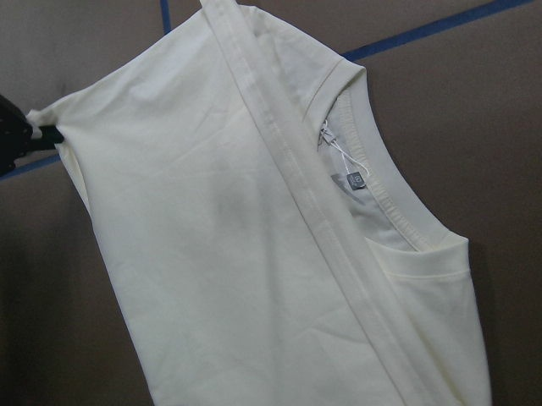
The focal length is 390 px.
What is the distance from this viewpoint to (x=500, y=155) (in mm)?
290

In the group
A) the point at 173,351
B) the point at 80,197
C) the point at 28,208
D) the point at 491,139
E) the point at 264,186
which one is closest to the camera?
the point at 491,139

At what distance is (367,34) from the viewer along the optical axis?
1.111 ft

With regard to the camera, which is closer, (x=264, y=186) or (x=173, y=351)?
(x=264, y=186)

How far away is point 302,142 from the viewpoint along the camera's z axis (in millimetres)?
342

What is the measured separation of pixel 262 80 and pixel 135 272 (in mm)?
239

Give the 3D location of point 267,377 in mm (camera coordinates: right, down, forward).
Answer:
(-4, 156, 346)

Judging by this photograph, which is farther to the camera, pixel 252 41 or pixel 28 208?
pixel 28 208

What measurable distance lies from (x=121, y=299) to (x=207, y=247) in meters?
0.12

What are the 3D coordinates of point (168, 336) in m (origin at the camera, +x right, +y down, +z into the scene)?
(-0.103, 0.135, 0.393)

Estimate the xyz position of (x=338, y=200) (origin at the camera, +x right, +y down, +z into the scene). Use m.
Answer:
(0.056, -0.001, 0.329)

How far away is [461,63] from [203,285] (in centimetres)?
29.7

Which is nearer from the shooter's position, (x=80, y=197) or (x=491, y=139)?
(x=491, y=139)

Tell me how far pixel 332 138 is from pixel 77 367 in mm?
391

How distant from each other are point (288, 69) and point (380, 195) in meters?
0.14

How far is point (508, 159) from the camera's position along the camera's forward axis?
0.29 m

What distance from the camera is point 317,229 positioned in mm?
333

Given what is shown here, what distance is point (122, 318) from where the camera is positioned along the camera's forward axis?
43.1 centimetres

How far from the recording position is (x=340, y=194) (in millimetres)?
332

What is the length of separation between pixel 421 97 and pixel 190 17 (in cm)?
25.5

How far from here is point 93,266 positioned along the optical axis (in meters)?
0.46

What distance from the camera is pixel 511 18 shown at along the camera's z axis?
294mm

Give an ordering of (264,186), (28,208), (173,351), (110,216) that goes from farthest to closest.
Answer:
(28,208)
(110,216)
(173,351)
(264,186)
